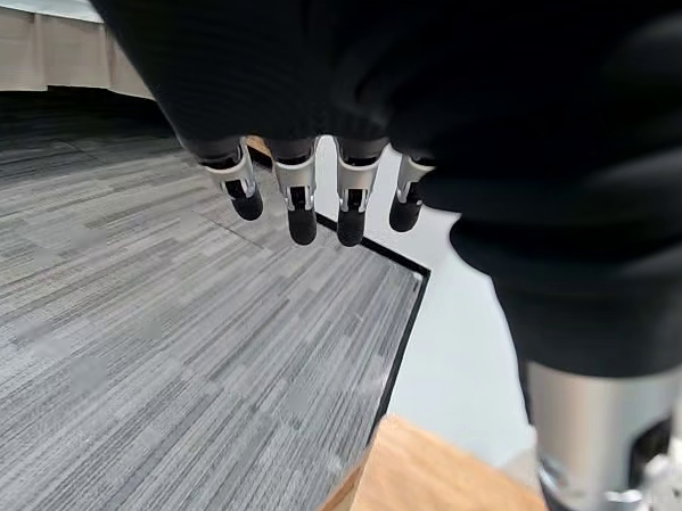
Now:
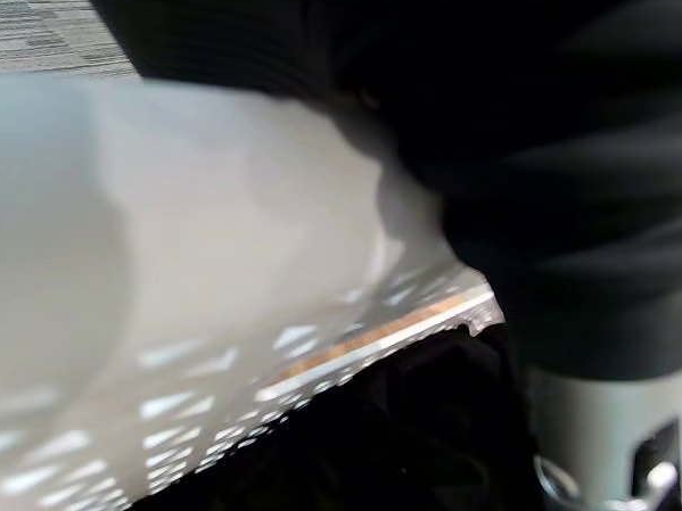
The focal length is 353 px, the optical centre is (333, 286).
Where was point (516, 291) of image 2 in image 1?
on the gripper
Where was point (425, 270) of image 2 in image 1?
out of view
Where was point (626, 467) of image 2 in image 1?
on the gripper
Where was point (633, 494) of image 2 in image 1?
on the gripper
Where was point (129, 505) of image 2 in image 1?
out of view
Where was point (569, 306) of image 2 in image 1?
on the gripper
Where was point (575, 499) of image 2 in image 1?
on the gripper
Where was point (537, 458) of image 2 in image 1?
on the gripper
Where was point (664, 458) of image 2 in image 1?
on the gripper
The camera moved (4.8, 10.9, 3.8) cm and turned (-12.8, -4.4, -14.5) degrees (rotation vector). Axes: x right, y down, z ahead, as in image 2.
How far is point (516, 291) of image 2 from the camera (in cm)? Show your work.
Match in image 1: it moves with the camera, so can't triangulate
Estimated depth ≈ 5.6 cm
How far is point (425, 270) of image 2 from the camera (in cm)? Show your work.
Match in image 1: out of view, so can't triangulate
Estimated depth ≈ 8.0 cm
